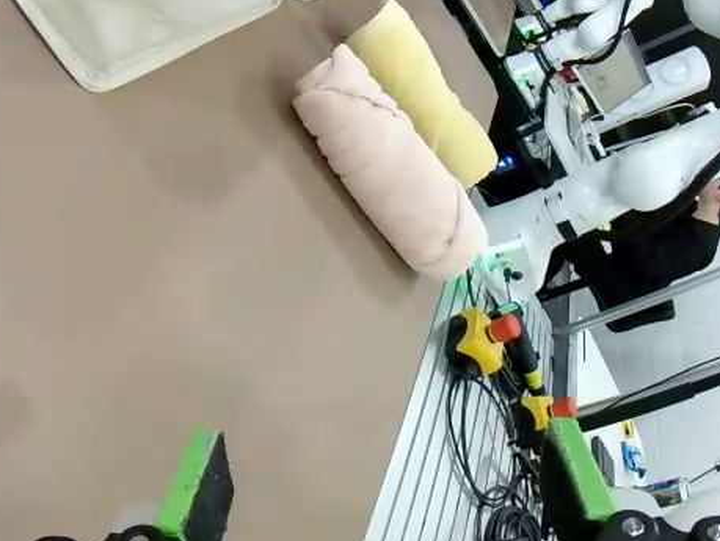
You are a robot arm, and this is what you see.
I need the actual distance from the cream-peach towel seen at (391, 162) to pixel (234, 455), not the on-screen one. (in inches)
10.2
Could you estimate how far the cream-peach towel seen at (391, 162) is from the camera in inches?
17.6
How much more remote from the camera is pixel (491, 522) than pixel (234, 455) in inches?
17.6
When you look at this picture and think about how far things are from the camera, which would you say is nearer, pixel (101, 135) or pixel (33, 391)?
pixel (33, 391)
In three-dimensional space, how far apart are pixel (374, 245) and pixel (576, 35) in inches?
66.5
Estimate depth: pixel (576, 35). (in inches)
69.9
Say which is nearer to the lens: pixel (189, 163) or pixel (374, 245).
pixel (189, 163)
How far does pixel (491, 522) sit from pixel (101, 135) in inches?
27.8
